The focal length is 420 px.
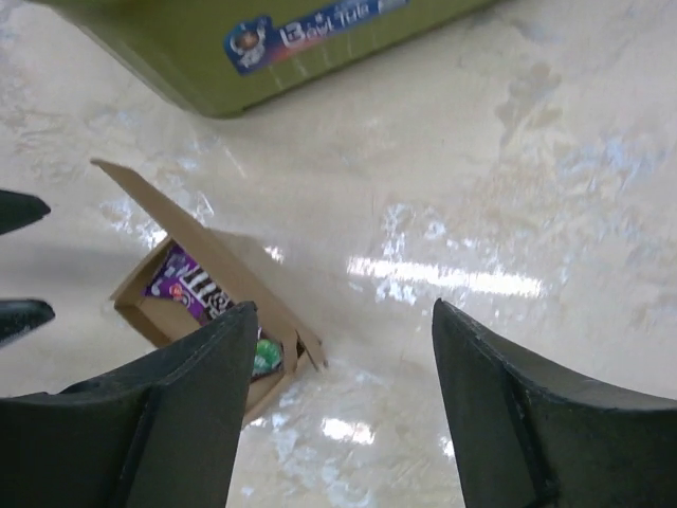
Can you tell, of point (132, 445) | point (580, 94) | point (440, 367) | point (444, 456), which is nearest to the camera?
point (132, 445)

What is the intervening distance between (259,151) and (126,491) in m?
0.30

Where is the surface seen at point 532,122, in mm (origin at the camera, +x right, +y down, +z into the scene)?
(140, -104, 312)

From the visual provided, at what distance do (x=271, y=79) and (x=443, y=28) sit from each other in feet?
0.49

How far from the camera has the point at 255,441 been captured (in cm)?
30.0

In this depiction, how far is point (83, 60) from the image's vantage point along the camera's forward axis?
1.192 feet

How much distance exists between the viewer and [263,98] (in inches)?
12.27

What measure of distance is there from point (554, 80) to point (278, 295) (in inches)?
10.50

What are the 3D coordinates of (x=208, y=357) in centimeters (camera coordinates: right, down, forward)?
(-3.2, 2.3, 9.7)

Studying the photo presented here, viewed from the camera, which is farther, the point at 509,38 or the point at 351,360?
the point at 509,38

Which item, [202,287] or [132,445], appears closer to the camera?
[132,445]

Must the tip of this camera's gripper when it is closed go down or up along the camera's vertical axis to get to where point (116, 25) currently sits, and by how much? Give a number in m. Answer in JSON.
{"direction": "up", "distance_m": 0.135}

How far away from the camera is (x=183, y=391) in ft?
0.27

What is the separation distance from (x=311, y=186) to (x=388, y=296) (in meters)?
0.10

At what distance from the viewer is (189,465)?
86 millimetres

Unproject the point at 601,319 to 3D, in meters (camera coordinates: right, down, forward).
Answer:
(0.177, 0.041, 0.287)

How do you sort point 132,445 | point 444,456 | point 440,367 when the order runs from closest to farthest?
point 132,445, point 440,367, point 444,456

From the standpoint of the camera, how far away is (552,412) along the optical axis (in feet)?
0.20

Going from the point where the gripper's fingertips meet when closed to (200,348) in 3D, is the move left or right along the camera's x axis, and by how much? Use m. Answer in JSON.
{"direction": "left", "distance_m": 0.033}

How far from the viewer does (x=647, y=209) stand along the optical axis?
294 millimetres

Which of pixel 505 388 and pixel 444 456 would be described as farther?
pixel 444 456

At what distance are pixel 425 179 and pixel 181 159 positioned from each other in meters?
0.20

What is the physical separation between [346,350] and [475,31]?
26.9cm

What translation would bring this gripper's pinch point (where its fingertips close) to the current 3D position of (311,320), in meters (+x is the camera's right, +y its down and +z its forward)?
(-0.025, 0.026, 0.159)

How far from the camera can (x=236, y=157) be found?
334 mm

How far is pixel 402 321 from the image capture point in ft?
0.99

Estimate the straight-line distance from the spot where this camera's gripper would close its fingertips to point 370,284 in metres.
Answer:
0.16
